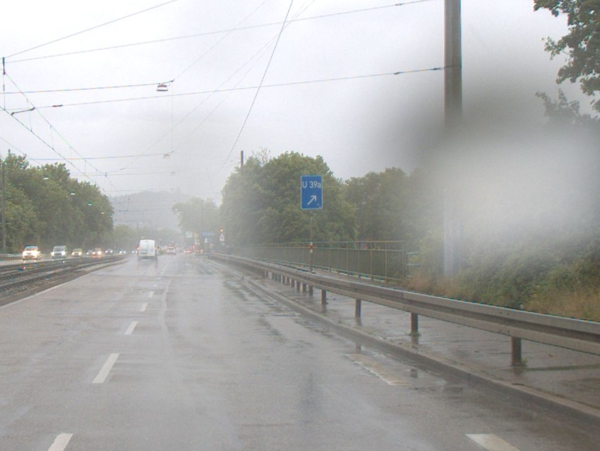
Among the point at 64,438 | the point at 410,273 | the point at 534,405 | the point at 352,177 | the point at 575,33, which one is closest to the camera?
the point at 64,438

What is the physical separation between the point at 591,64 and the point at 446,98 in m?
3.86

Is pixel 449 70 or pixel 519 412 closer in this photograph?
pixel 519 412

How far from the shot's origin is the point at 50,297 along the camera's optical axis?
26691mm

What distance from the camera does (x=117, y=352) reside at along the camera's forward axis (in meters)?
13.6

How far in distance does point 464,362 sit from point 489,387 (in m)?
1.30

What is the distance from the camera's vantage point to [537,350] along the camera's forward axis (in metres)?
13.3

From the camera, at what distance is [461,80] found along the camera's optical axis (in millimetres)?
27373

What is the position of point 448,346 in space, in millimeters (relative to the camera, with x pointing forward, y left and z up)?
(14298, -2107, -1648)

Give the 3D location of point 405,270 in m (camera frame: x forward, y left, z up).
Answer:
(31.09, -3.27, -1.33)

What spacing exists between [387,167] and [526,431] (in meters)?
19.7

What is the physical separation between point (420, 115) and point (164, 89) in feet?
75.2

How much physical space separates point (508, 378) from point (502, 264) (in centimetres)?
1213

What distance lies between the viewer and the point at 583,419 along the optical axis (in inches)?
360

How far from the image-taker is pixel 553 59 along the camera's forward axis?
85.9ft

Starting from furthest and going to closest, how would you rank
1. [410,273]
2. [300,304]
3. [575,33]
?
[410,273], [575,33], [300,304]

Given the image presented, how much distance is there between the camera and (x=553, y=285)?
1952cm

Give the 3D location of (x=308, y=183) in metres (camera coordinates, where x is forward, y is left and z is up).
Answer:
(27.86, -0.23, 1.13)

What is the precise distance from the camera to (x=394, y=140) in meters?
27.8

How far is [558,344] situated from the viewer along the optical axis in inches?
435

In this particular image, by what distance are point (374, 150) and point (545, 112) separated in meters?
4.59

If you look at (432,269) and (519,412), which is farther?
(432,269)
